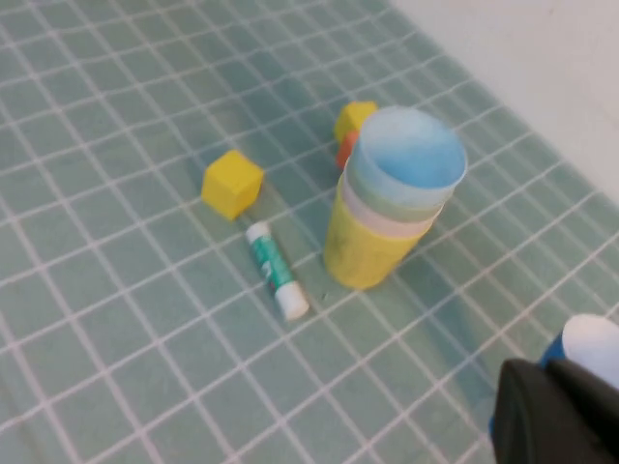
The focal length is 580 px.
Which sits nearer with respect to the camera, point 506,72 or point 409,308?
point 409,308

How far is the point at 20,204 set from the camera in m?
0.46

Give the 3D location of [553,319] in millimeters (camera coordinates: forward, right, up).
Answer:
(528, 225, -71)

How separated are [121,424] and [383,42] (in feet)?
1.75

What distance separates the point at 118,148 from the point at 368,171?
25.1 centimetres

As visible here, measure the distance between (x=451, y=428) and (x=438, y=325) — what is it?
0.09 meters

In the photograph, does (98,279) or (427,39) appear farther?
(427,39)

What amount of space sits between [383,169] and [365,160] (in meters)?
0.06

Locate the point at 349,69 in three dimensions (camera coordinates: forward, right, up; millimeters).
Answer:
(664, 54, 195)

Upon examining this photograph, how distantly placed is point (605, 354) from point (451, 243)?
19.8 cm

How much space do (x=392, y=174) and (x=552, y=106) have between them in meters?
0.32

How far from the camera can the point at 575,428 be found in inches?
3.36

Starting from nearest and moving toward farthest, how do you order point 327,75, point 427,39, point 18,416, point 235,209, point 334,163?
point 18,416 → point 235,209 → point 334,163 → point 327,75 → point 427,39

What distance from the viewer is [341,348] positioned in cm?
45.7

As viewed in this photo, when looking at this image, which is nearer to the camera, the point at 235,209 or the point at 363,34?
the point at 235,209

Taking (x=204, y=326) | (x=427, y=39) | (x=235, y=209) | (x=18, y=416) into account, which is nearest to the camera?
(x=18, y=416)

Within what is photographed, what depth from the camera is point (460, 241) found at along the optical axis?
0.56 m

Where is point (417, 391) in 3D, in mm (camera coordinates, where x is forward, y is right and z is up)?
(452, 89, -117)

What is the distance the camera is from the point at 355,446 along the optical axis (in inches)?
16.34

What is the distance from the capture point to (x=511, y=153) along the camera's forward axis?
0.65m

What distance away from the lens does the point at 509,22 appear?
0.66 metres

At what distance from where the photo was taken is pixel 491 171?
2.046 ft

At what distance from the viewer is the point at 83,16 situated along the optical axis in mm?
606
